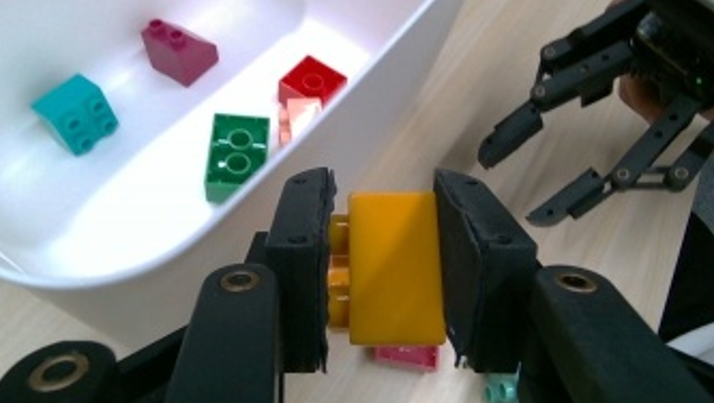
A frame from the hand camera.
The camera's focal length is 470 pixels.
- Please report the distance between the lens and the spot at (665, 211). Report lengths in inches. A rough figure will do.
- Roughly 13 in
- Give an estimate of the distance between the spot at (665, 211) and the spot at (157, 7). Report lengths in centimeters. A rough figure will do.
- Roughly 36 cm
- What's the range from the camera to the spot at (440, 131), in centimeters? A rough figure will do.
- Roughly 32 cm
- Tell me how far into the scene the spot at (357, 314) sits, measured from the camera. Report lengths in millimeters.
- Roughly 84 mm
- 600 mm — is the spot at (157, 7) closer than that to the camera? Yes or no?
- Yes
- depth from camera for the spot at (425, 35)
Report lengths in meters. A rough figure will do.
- Roughly 0.18 m
